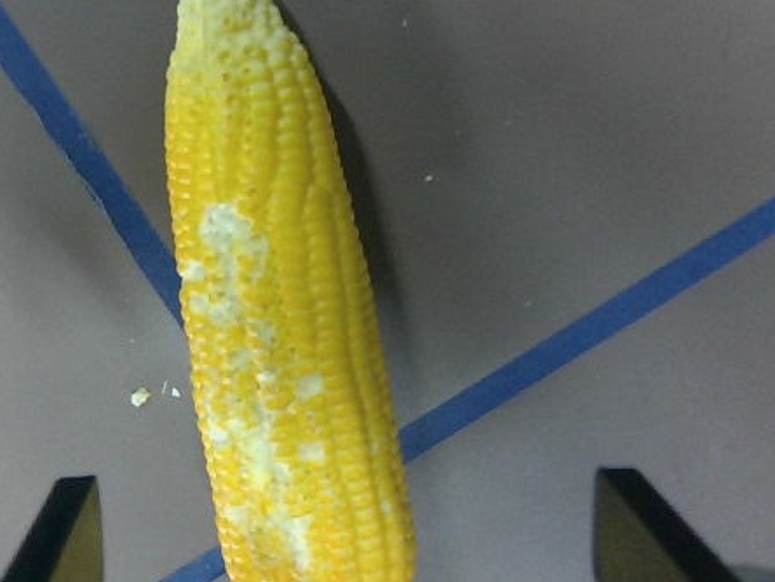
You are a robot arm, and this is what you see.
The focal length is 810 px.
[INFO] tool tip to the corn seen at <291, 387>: 37 millimeters.
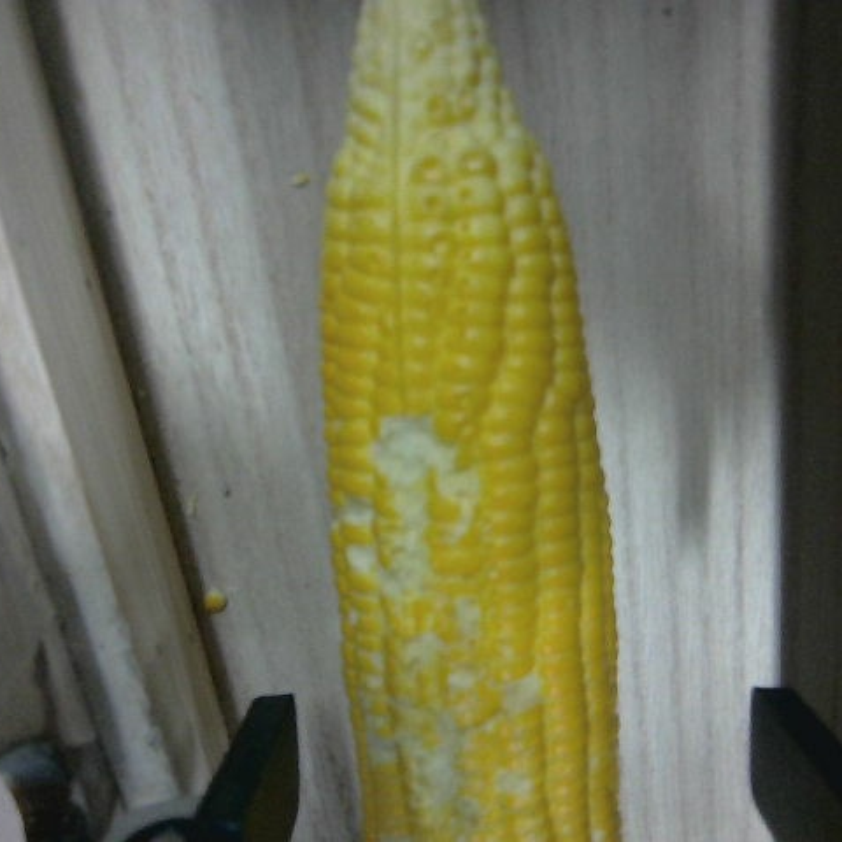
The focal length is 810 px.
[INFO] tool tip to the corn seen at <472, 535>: 62 millimeters.
